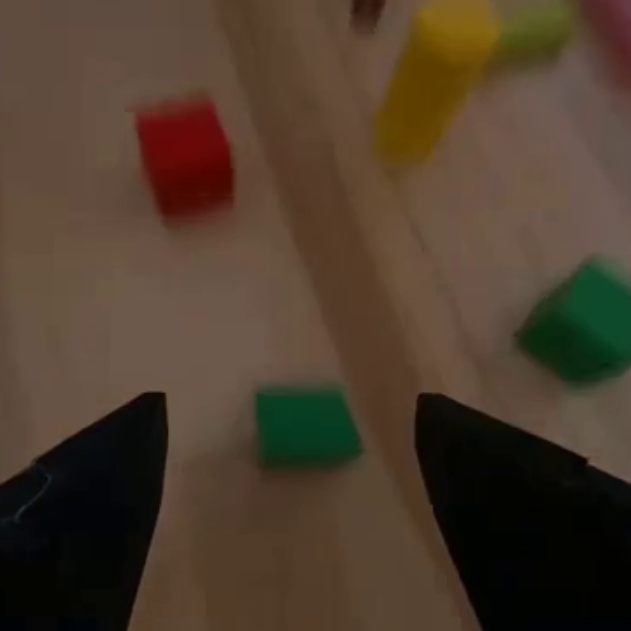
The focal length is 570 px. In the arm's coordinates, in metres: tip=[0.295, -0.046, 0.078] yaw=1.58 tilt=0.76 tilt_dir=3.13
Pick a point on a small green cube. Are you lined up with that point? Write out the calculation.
Small green cube: at (305, 426)
Going straight down, the gripper lands at: (273, 470)
Gap right in the picture: about 0.009 m
Gap up in the picture: about 0.012 m
Picture right, in the arm's axes = (cos(yaw), sin(yaw)) = (cos(1.58), sin(1.58)) = (-0.009, 1.000)
Picture up, in the arm's axes = (-sin(yaw), cos(yaw)) = (-1.000, -0.009)
Move = gap right * picture right + gap up * picture up = 0.009 * (-0.009, 1.000) + 0.012 * (-1.000, -0.009) = (-0.012, 0.009) m
Goal = tip + move = (0.295, -0.046) + (-0.012, 0.009) = (0.283, -0.037) m
Distance to move = sqrt((-0.012)^2 + 0.009^2) = 0.015 m
Lined up (within 0.02 m)? 0.015 < 0.02, so yes
